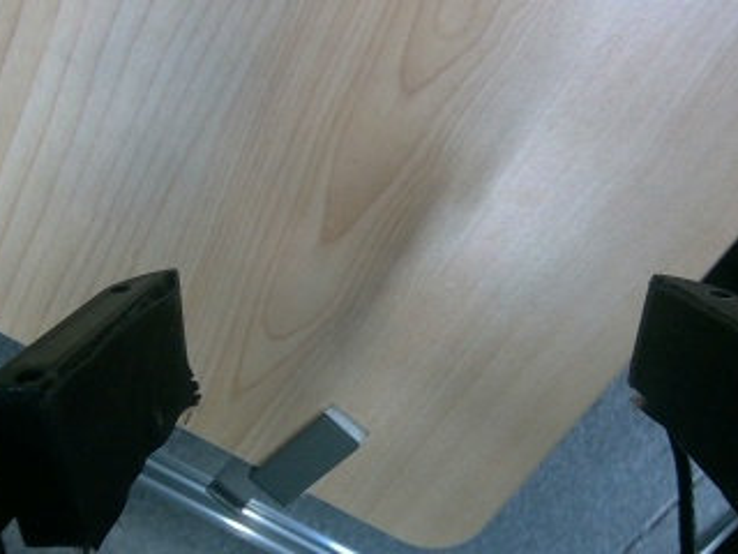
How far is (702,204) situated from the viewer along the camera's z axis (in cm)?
16.9

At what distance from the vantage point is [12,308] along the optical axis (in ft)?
0.607

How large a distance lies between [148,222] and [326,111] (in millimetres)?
73

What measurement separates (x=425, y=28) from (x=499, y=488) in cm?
17.4

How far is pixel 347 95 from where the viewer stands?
161mm

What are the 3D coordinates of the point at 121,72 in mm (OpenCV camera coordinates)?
(-80, -66, 160)

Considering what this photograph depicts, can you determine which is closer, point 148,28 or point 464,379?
point 148,28

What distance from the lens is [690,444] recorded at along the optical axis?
0.276ft

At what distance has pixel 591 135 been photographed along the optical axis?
6.42 inches

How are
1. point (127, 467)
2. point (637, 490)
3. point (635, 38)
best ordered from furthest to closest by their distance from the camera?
point (637, 490) > point (635, 38) > point (127, 467)

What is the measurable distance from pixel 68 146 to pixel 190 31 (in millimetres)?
58

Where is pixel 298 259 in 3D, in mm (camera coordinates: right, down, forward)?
(-25, -6, 177)

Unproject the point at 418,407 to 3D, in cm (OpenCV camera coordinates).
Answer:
(1.9, 5.0, 19.4)

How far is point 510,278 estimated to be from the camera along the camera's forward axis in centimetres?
17.8

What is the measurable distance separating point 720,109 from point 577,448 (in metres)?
0.799

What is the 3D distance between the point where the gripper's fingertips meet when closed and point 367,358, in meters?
0.079

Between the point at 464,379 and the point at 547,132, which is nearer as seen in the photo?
the point at 547,132

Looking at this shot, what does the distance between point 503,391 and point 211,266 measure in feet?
0.389

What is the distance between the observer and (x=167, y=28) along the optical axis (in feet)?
0.513

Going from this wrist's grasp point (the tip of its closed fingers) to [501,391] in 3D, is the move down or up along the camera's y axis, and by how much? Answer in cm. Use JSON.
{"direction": "down", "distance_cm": 3.6}

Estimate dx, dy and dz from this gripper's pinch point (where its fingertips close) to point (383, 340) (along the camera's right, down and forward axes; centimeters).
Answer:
(-0.3, 1.6, 7.2)

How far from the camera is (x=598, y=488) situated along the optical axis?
863 mm

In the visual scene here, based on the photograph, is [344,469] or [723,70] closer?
[723,70]

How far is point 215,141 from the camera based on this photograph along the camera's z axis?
0.166 metres

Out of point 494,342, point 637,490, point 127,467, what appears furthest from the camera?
point 637,490

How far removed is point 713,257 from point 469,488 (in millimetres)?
126

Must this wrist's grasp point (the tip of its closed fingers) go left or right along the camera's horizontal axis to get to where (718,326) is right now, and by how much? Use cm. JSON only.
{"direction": "right", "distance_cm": 4.6}
